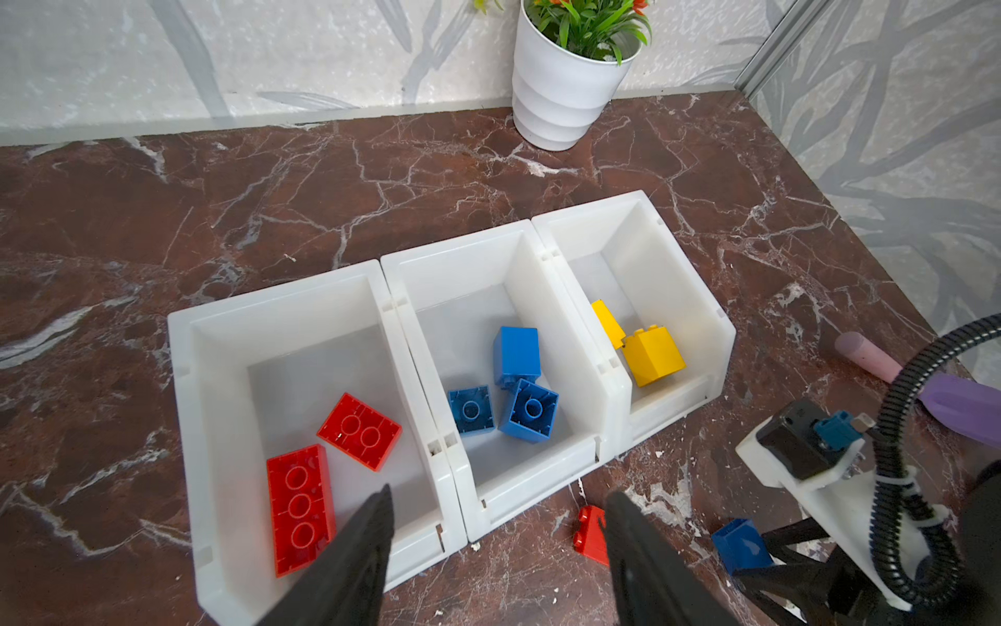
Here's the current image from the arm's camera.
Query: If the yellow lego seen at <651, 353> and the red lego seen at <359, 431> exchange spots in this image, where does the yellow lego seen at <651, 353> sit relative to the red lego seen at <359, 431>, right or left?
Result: left
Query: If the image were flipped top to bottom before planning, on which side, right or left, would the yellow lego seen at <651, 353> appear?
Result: right
